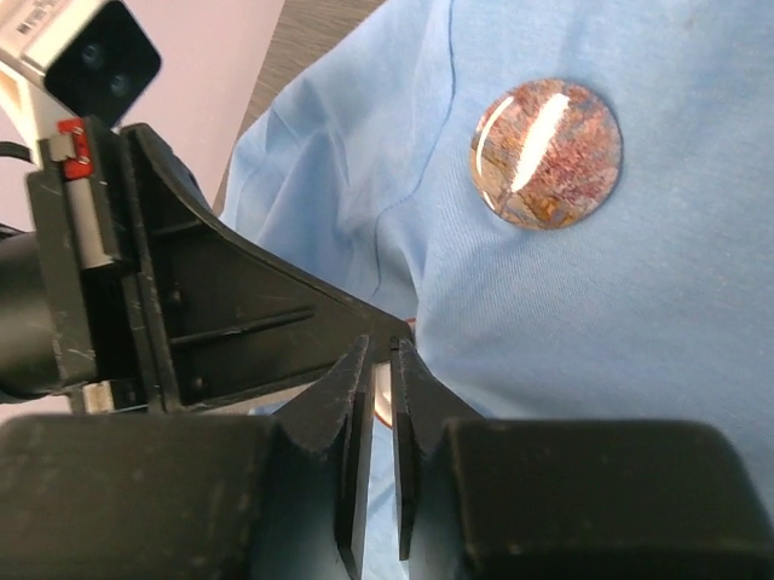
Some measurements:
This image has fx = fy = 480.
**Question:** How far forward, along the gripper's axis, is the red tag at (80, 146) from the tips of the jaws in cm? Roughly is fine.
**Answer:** Something like 4 cm.

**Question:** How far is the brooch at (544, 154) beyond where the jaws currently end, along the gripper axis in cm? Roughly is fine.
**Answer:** About 4 cm.

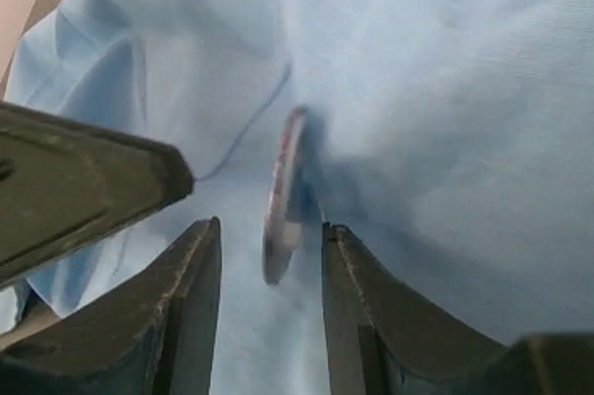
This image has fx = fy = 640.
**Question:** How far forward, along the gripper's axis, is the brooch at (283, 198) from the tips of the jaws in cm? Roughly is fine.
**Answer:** Something like 1 cm.

